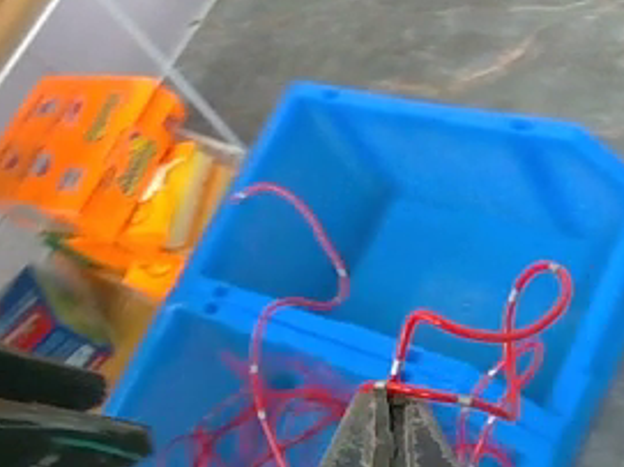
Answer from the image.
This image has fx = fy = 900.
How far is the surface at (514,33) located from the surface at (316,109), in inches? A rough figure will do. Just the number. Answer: 7
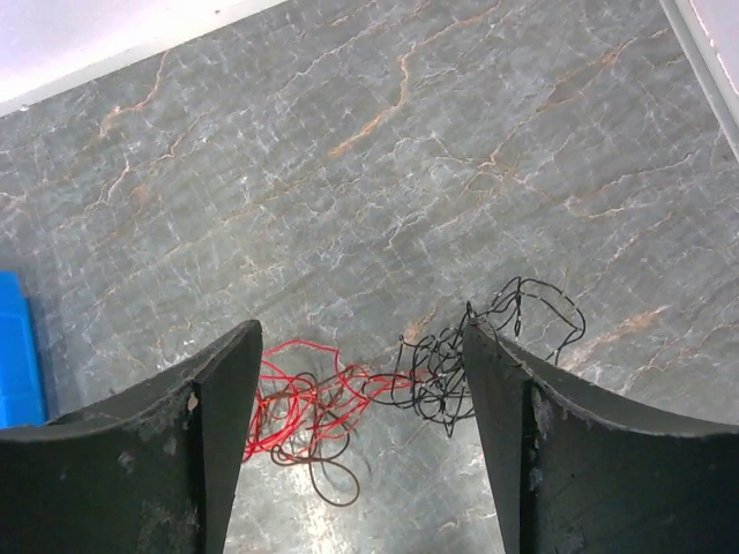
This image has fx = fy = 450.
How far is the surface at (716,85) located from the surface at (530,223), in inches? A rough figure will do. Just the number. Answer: 7
